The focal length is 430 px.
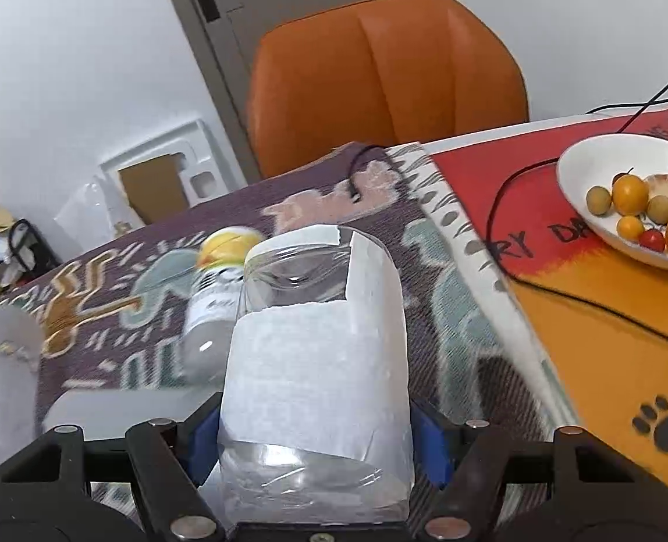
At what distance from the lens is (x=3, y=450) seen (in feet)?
0.798

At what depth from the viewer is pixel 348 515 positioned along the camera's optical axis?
9.6cm

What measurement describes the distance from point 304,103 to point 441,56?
0.253 m

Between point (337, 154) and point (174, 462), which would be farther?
point (337, 154)

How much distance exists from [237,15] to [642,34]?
1.294 m

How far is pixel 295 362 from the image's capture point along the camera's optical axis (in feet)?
0.381

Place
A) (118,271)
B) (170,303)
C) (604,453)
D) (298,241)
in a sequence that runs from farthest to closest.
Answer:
(118,271)
(170,303)
(298,241)
(604,453)

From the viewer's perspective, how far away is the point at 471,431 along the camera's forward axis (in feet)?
0.293

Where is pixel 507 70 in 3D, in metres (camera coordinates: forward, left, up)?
(0.629, -0.288, 0.338)

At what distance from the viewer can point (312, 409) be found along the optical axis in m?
0.107

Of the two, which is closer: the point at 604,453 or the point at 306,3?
the point at 604,453

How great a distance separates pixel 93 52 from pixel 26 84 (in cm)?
31.7

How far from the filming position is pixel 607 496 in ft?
0.177

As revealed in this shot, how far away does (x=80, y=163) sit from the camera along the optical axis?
1.541 metres

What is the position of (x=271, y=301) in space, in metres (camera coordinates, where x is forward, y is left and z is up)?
(0.134, 0.019, -0.009)

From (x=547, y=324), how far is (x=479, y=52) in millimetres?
548

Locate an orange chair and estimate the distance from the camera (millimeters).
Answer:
(385,84), 707 millimeters

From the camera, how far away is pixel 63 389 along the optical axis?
13.23 inches
